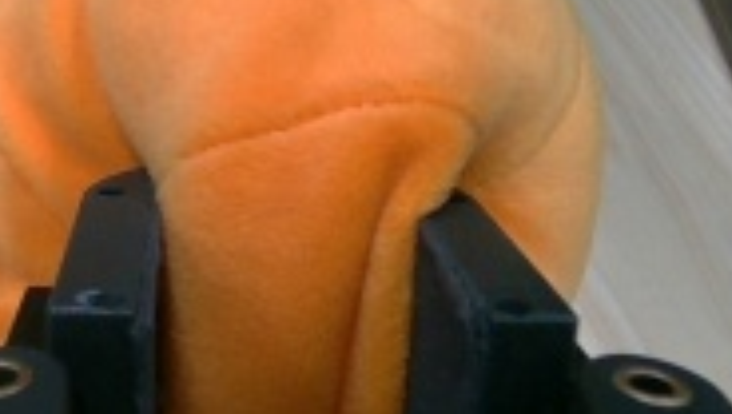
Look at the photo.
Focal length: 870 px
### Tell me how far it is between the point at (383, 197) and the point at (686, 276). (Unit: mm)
181 mm

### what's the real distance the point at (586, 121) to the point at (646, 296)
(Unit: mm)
146 mm

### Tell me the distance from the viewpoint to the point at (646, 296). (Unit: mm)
239 mm

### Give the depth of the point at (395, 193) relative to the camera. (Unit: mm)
87 mm

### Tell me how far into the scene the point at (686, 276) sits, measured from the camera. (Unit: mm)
247 mm

